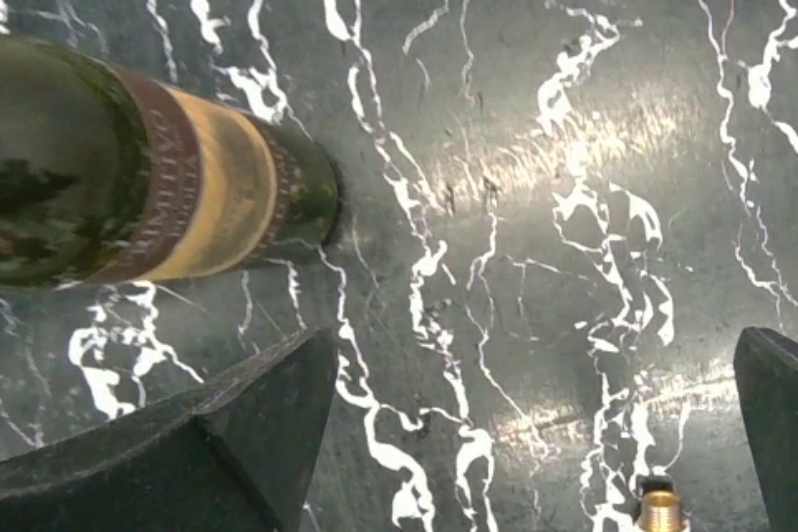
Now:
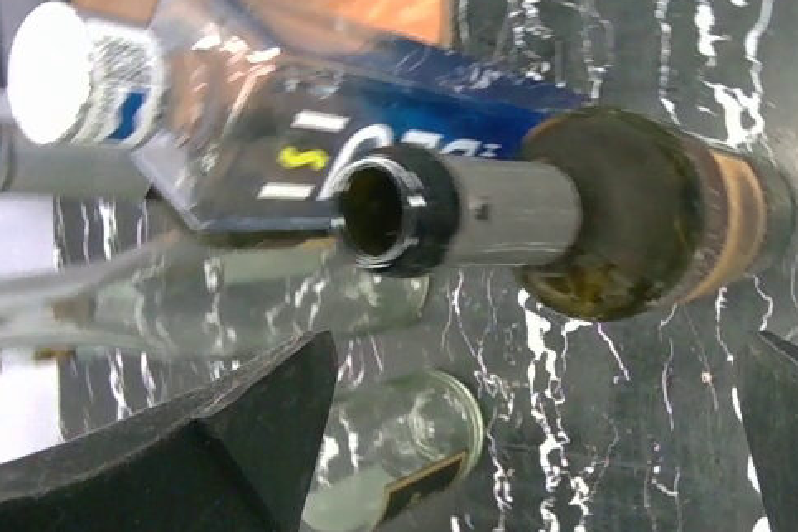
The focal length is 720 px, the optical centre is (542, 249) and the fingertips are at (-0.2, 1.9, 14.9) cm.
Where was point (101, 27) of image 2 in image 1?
out of view
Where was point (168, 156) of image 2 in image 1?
out of view
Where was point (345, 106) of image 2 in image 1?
out of view
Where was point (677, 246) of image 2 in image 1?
[109, 165]
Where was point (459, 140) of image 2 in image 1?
out of view
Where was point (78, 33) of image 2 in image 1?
out of view
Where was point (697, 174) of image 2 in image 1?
[126, 93]
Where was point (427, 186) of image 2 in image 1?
out of view
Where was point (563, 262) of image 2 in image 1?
out of view
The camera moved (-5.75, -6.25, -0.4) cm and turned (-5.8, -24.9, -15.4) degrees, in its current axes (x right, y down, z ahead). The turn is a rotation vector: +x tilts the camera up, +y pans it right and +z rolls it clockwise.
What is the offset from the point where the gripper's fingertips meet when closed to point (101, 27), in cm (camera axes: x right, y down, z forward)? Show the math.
Same point in image 1: out of view, so can't triangulate
Depth ≈ 17.1 cm
Right of the camera = (x - centre x) * depth / focal length = (101 - 542) * 17.1 / 720 = -10.5 cm
Down from the camera = (y - centre y) * depth / focal length = (27 - 249) * 17.1 / 720 = -5.3 cm
From the fingertips = (right, down, depth) - fingertips = (-10.5, -5.3, 17.1) - (-0.2, 1.9, 14.9) = (-10.3, -7.2, 2.2) cm
Between the fingers? no
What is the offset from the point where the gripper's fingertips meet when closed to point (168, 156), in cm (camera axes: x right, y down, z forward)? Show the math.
Same point in image 1: out of view, so can't triangulate
Depth ≈ 19.2 cm
Right of the camera = (x - centre x) * depth / focal length = (168 - 542) * 19.2 / 720 = -10.0 cm
Down from the camera = (y - centre y) * depth / focal length = (156 - 249) * 19.2 / 720 = -2.5 cm
From the fingertips = (right, down, depth) - fingertips = (-10.0, -2.5, 19.2) - (-0.2, 1.9, 14.9) = (-9.8, -4.4, 4.3) cm
Between the fingers? no
